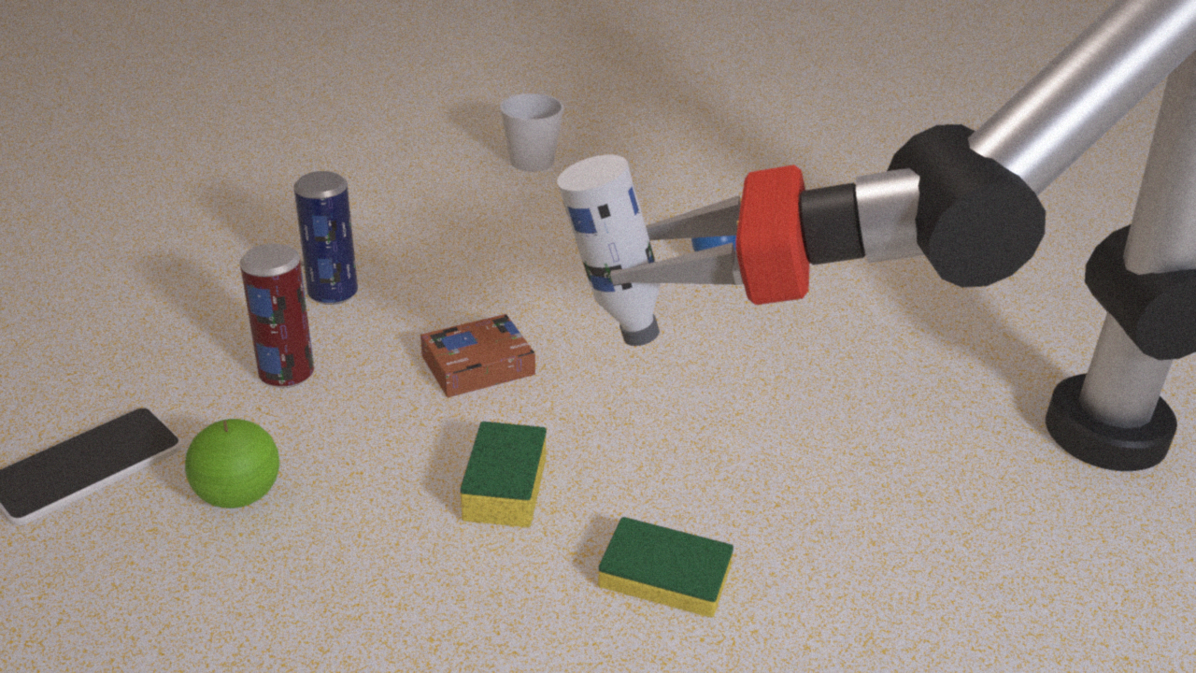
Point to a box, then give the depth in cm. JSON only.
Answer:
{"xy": [477, 355], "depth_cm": 116.2}

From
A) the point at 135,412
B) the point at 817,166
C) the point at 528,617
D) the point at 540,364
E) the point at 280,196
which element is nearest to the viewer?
the point at 528,617

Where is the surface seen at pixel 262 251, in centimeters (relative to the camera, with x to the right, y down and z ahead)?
(-30.6, -7.7, 110.4)

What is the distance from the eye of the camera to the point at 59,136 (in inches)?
61.92

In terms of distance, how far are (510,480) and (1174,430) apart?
1.972 ft

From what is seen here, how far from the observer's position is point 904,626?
93.8 cm

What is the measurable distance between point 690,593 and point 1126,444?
0.436 m

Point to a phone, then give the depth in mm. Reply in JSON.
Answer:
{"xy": [84, 465], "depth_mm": 1049}

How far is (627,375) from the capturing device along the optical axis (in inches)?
46.87

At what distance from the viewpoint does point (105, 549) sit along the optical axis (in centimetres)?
98.0

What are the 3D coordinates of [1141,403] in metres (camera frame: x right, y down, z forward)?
(0.482, 0.059, 1.074)

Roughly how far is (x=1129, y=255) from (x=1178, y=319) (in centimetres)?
6.6

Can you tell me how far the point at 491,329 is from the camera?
47.19 inches

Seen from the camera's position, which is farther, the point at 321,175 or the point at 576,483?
the point at 321,175

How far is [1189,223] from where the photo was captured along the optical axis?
38.06 inches

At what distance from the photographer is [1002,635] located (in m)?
0.934

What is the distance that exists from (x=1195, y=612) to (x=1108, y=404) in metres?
0.202

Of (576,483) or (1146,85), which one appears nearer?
(1146,85)

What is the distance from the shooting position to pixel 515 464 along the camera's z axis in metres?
1.022
